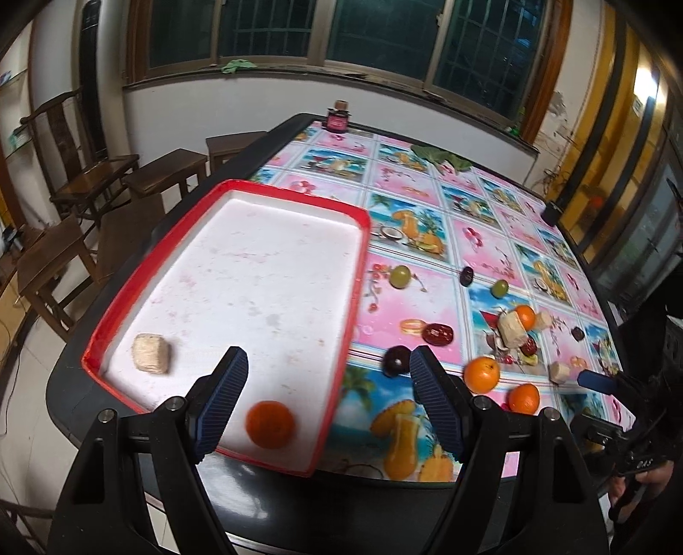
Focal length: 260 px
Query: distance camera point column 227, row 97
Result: ~118.9 cm
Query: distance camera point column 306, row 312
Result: ~24.3 cm
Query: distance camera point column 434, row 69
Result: ~100.6 cm
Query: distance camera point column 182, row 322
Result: ~21.2 cm
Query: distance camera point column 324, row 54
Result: ~106.4 cm
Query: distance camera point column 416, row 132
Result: ~123.1 cm
